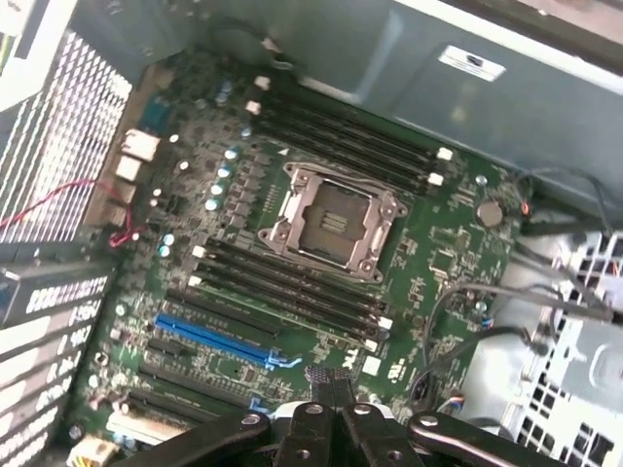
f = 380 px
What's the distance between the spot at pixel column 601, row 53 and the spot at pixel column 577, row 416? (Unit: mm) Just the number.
244
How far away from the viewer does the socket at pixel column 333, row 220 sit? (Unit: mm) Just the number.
304
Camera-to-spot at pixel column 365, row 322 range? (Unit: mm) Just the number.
301
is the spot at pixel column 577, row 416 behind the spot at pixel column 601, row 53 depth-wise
Yep
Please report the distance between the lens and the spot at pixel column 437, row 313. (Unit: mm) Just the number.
307
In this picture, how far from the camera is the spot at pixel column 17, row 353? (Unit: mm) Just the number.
210
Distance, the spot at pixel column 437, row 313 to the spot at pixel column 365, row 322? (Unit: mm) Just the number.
59
